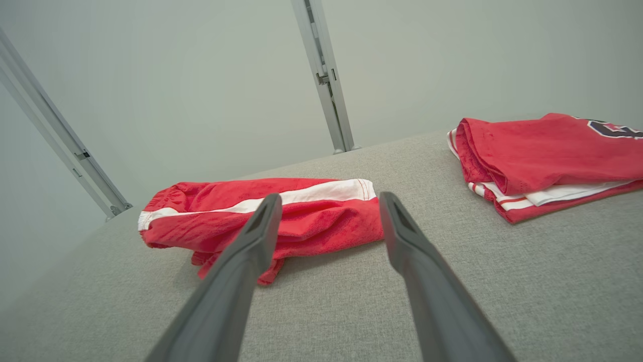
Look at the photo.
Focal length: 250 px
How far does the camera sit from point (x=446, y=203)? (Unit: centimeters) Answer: about 29.0 cm
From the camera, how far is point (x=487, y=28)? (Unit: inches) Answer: about 26.0 in
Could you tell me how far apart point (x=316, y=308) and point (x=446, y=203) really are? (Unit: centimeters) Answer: about 18.8 cm
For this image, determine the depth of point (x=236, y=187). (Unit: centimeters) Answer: about 30.5 cm
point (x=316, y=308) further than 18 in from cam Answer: no
